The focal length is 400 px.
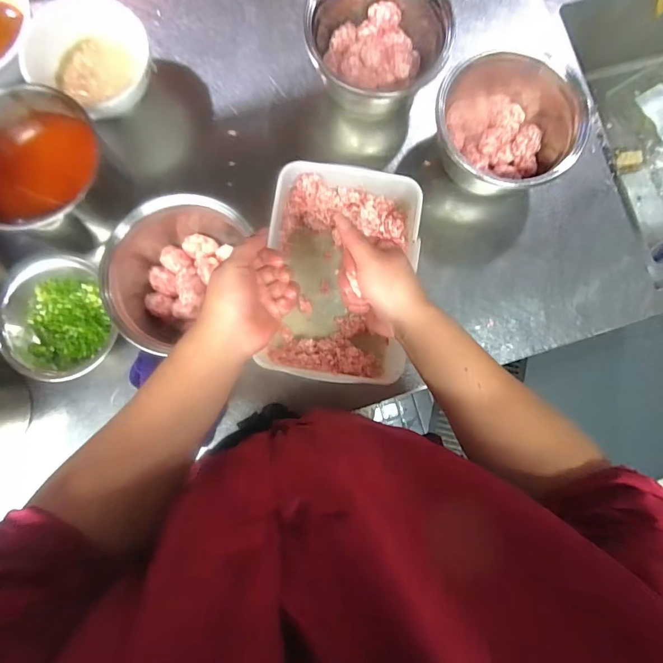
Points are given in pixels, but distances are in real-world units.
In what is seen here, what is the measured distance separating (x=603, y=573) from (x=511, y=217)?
57.4 cm

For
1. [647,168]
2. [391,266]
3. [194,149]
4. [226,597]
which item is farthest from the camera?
[647,168]

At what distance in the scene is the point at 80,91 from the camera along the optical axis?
2.033 feet

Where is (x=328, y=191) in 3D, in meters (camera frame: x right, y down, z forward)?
(-0.005, -0.210, 0.605)

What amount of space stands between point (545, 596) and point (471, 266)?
506mm

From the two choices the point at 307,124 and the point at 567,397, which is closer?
the point at 307,124

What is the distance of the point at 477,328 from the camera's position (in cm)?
63.1

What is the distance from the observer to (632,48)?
1.005 m

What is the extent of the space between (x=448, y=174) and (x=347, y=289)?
368 millimetres

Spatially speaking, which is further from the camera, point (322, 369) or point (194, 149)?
point (194, 149)

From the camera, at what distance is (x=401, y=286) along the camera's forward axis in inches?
15.39

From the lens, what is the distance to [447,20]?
0.567 meters

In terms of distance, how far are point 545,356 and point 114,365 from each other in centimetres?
170.7

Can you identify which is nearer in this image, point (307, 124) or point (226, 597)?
point (226, 597)

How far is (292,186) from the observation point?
598mm

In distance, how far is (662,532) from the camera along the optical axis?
0.256m

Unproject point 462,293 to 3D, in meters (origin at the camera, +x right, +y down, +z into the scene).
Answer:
(0.208, -0.061, 0.635)

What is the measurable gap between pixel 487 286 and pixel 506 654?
1.734ft

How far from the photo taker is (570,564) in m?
0.220

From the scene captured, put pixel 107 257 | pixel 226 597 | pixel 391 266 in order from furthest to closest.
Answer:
pixel 107 257, pixel 391 266, pixel 226 597

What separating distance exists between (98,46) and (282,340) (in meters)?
0.505

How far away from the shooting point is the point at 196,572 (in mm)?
231

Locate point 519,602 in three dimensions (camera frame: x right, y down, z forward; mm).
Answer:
(97, 139, 207)
